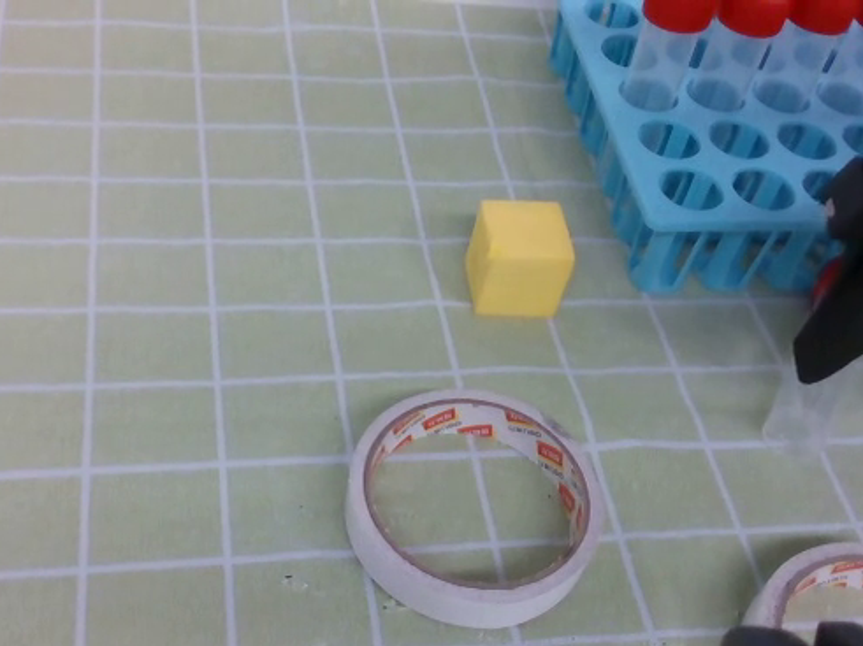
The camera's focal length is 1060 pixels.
1. If the box drawn around the yellow cube at 519,255 is expanded until it covers the red-capped test tube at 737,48 too, which vertical edge of the box stays where it was, the left or right one?
Left
2. Starting your eye at the red-capped test tube in the image and moving it to the yellow cube at 519,255, does your gaze move left or right?
Left
3. After rotating the image 180 degrees, would the tape roll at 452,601 be shown lower than the red-capped test tube?
No
4. False or true: the tape roll is not smaller than the yellow cube at 519,255 in real life?
True
5. Should the robot plan a narrower path for the tape roll than for the yellow cube at 519,255?
No
